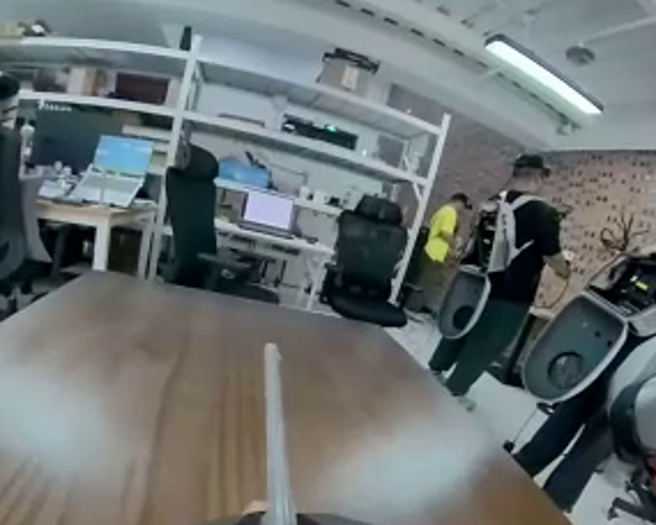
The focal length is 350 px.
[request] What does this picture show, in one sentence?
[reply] It shows a cluttered workroom with a wooden table in front, office chairs, laptops on desks, tall white shelves and people standing on the right.
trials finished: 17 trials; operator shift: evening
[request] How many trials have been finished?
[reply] 17 trials
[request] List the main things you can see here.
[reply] Wooden table, office chairs, laptops, shelves, people, ceiling light
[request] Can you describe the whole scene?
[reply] A wooden tabletop fills the foreground, with a thin pale rod sticking up in front of it. Behind it are black office chairs, open laptops on desks and white shelving holding assorted items. On the right, someone in dark clothes and a cap wears a pale backpack-like harness, and someone in a yellow top stands farther back.
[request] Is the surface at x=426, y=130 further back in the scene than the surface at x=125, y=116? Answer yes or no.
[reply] yes
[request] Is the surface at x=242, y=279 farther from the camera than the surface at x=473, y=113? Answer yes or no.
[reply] no
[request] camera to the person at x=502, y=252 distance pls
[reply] approx. 6.2 feet
